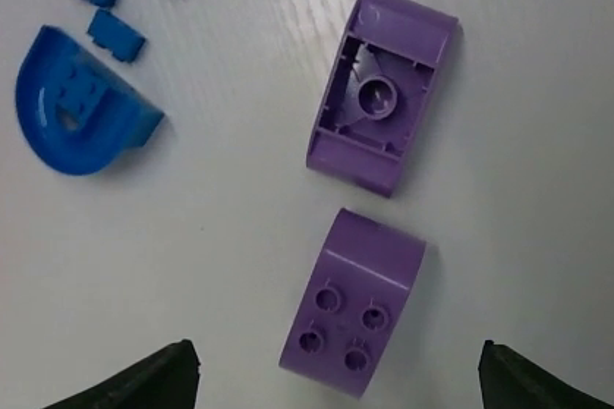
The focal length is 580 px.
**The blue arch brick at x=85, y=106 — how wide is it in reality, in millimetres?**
Approx. 49 mm

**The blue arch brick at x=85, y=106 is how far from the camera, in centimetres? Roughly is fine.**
Approx. 19 cm

